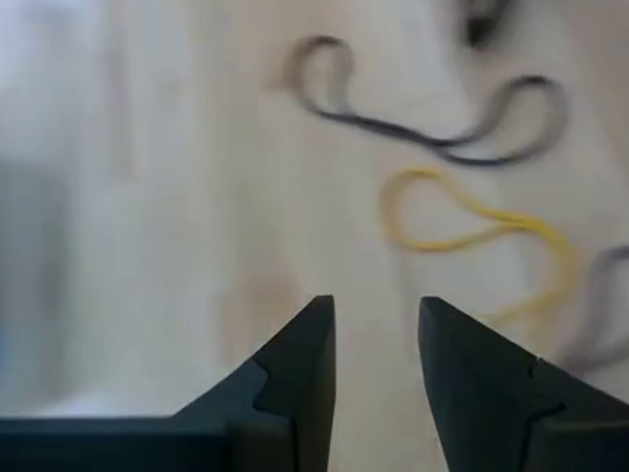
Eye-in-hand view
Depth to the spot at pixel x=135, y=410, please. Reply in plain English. The camera is 23.3 cm from the spot at pixel x=135, y=410.
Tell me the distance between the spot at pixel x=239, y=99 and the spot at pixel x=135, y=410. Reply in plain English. Just about 16.3 cm.
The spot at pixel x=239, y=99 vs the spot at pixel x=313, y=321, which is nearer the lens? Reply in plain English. The spot at pixel x=313, y=321 is closer to the camera.
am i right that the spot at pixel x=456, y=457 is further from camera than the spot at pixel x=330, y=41 No.
